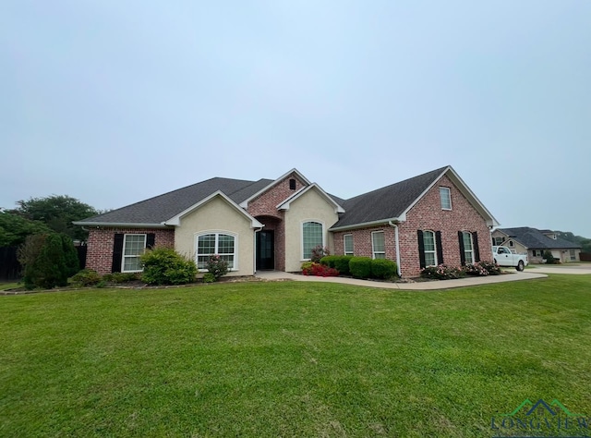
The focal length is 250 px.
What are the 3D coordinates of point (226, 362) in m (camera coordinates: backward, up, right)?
(-3.76, -2.18, -1.05)

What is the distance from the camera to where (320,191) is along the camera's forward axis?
1627cm

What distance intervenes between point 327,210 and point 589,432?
1434cm

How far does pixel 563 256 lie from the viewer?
4000cm

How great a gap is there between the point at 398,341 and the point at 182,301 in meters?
5.75

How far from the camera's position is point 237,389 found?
3115 millimetres

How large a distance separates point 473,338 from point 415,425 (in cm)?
326

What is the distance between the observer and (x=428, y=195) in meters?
13.5

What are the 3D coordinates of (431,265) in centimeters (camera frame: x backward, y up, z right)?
(-1294, -244, 712)

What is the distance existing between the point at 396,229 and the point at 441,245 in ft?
10.7

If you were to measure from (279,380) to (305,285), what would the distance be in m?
6.00

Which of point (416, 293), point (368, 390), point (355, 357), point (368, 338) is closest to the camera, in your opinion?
point (368, 390)

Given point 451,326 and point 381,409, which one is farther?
point 451,326

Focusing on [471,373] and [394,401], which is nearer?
[394,401]

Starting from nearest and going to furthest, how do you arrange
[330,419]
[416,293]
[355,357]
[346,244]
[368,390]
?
1. [330,419]
2. [368,390]
3. [355,357]
4. [416,293]
5. [346,244]

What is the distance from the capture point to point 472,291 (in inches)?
355

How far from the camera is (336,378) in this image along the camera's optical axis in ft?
11.1

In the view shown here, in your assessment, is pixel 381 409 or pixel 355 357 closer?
pixel 381 409

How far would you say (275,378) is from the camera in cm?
335

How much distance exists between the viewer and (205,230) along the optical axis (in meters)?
12.2

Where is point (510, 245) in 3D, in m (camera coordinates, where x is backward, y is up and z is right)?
(-38.69, -4.11, 33.55)

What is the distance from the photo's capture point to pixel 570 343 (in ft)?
15.6

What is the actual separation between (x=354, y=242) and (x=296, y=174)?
604 cm
